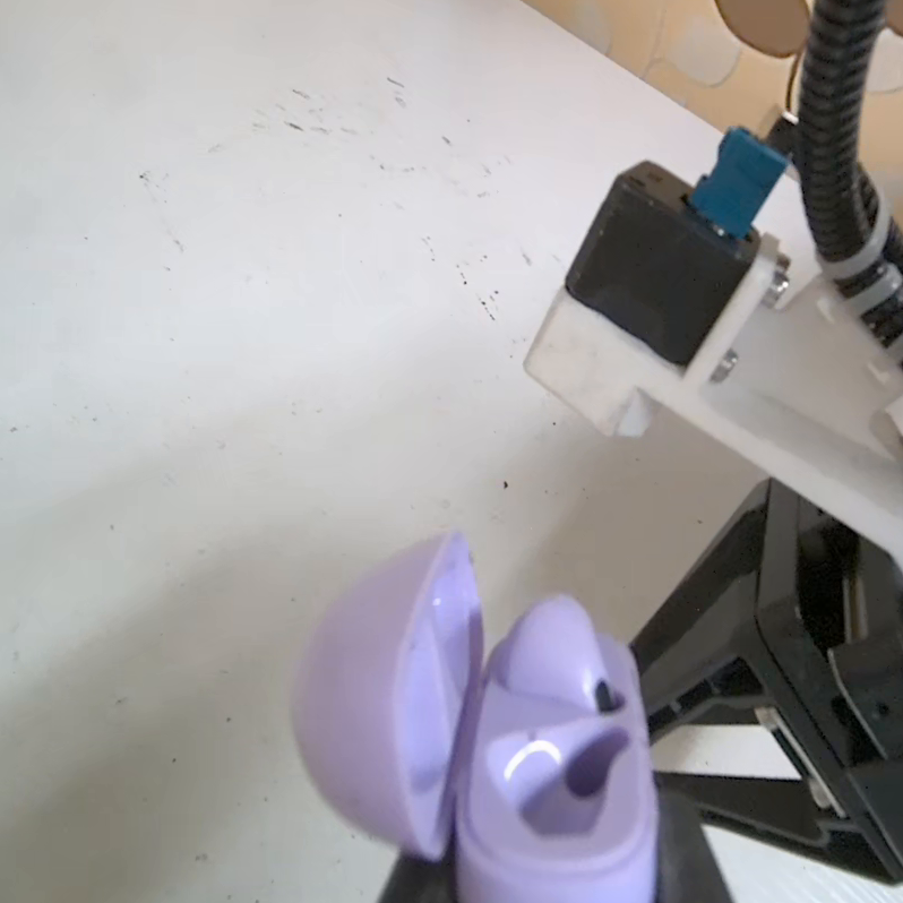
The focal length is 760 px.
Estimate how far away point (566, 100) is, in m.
0.575
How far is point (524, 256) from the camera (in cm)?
42.2
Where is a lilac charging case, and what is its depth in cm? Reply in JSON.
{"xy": [495, 757], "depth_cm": 8.0}
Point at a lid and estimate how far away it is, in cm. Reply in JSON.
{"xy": [389, 672], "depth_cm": 7.8}
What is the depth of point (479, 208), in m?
0.440
